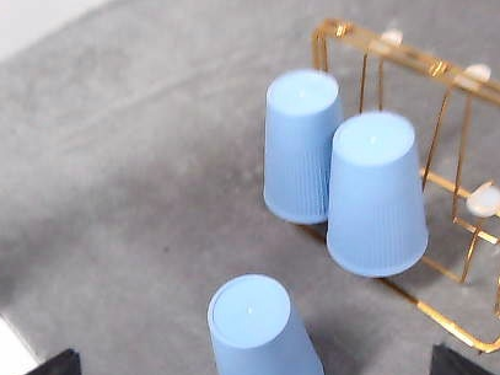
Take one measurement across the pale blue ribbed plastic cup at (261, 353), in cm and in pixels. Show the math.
Real span ~ 7.0 cm
Opposite edges: (217, 362), (311, 343)
Apparent span = sqrt((311 - 217)**2 + (362 - 343)**2) = 96 px
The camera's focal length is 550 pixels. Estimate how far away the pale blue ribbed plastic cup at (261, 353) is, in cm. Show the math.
Distance = focal length * real span / apparent span = 550 * 7.0 / 96 = 40.1 cm
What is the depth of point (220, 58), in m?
0.743
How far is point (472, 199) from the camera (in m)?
0.345
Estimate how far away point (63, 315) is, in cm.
52.3
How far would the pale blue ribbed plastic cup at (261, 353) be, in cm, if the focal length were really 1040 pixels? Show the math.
Distance = focal length * real span / apparent span = 1040 * 7.0 / 96 = 75.8 cm
